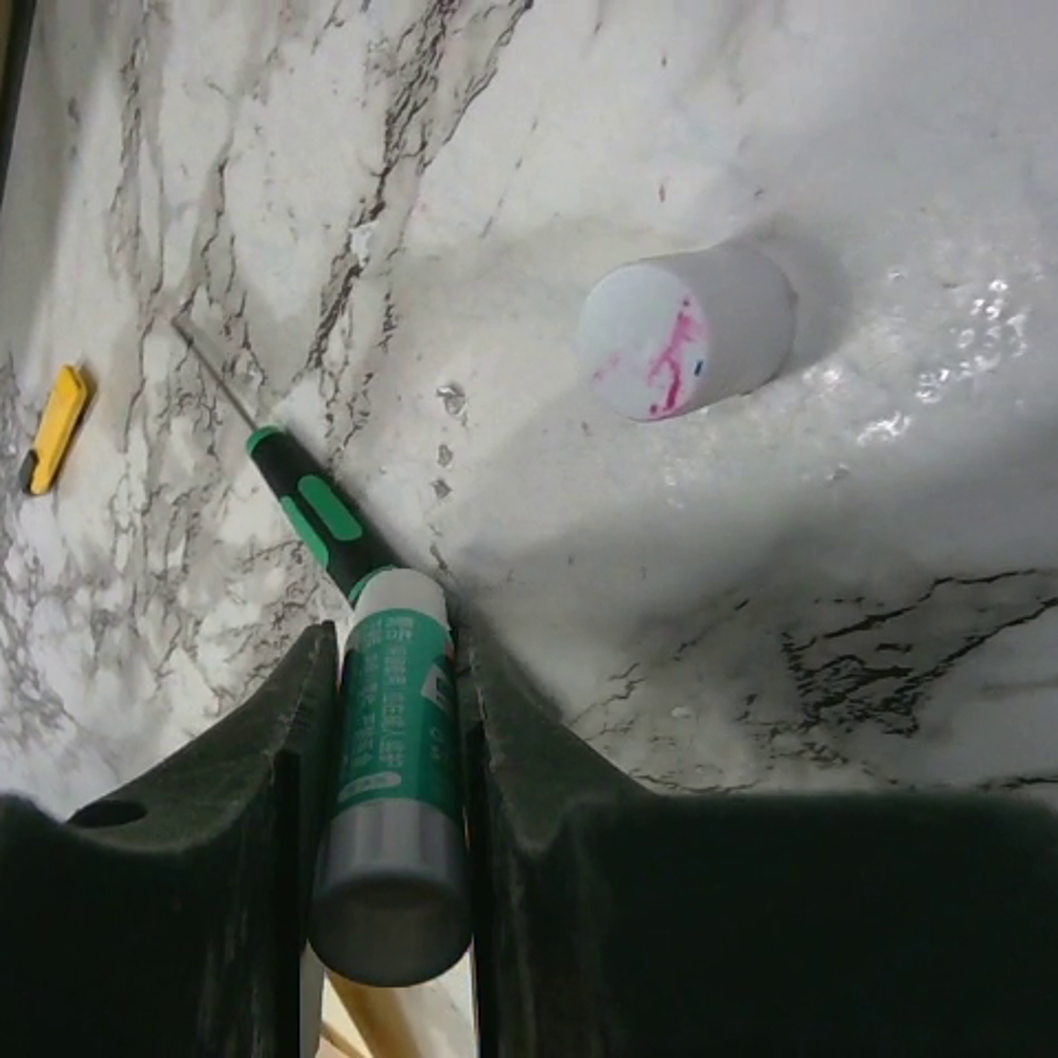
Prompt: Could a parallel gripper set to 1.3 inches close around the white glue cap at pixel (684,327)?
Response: yes

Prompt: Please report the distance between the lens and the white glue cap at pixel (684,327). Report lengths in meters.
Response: about 0.101 meters

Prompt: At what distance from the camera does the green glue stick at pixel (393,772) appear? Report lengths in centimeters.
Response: about 11.1 centimeters

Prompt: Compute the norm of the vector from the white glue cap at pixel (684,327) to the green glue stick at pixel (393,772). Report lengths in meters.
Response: about 0.066 meters

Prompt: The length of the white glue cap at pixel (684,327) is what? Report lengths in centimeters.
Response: about 2.8 centimeters

